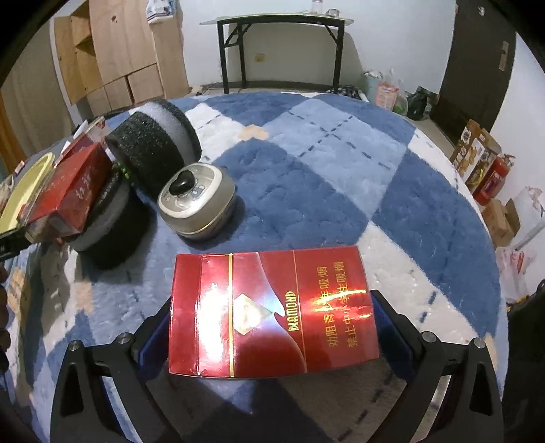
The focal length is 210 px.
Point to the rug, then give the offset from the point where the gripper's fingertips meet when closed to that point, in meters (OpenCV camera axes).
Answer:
(340,164), offset (0.053, -0.092, 0.028)

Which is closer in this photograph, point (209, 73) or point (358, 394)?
point (358, 394)

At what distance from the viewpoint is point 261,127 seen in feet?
0.629

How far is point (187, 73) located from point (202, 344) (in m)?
2.381

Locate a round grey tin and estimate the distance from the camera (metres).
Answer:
(198, 201), 0.113 metres

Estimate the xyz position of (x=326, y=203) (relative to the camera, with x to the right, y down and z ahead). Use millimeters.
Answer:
(36, -20, 138)

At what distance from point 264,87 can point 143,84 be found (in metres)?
1.143

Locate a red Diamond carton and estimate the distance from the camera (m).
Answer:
(272, 314), 0.080 m

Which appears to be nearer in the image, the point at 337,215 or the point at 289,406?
the point at 289,406

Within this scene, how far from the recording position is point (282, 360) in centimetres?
6.9

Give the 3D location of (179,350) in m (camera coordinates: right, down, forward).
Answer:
(-0.039, 0.048, 0.071)

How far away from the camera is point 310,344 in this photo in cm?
7.2

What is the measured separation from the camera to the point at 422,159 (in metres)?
0.161

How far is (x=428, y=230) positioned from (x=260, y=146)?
153 mm

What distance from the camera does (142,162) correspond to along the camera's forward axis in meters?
0.112

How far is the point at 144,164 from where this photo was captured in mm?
114

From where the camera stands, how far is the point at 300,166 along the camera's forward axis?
15.8 centimetres

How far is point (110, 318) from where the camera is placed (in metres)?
0.106

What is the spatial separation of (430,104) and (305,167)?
203.7cm

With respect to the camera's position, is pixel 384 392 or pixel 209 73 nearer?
pixel 384 392
